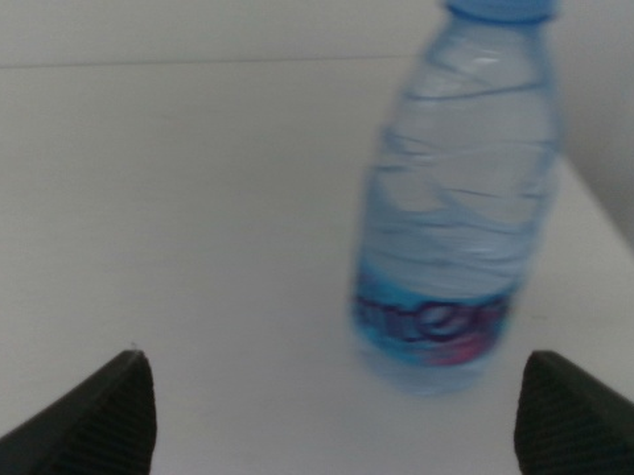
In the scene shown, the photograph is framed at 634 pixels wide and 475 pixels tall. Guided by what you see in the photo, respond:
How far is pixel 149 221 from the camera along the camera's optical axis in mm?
333

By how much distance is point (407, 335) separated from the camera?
0.720 ft

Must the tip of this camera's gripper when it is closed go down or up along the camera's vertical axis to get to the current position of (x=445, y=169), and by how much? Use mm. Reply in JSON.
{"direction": "up", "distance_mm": 52}

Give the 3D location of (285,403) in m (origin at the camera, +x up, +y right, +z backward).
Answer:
(-0.068, -0.013, -0.246)

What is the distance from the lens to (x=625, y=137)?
566 millimetres

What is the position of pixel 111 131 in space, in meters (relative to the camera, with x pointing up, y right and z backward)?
(0.073, -0.140, -0.407)

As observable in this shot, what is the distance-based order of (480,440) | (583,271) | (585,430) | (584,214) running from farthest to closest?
(584,214)
(583,271)
(480,440)
(585,430)

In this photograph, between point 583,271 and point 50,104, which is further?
point 50,104

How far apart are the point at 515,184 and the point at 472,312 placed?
5.1cm

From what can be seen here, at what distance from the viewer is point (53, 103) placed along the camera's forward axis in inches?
17.03

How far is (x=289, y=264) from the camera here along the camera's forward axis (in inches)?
12.25

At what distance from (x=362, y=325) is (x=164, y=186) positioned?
17.7 centimetres

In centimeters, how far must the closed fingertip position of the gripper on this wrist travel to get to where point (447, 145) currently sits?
9.0

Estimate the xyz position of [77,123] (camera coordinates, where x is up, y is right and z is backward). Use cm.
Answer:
(7.9, -16.7, -41.3)

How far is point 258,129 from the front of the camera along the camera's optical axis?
0.418m

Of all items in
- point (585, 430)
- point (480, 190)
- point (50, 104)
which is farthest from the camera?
point (50, 104)

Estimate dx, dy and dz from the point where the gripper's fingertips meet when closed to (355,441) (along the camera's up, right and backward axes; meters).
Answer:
(-0.049, 0.011, -0.117)

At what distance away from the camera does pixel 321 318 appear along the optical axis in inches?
11.14

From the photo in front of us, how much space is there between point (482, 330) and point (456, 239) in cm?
4.8

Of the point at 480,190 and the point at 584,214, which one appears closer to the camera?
the point at 480,190

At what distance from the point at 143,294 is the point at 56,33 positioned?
297 millimetres

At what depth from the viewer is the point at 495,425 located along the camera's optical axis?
245 millimetres

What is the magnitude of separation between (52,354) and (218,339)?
0.234ft

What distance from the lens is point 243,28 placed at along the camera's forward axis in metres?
0.489

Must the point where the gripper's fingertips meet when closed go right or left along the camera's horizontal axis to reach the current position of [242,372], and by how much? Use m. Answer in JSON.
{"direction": "left", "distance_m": 0.036}

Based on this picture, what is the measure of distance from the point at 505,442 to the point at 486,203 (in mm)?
109

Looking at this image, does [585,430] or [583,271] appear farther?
[583,271]
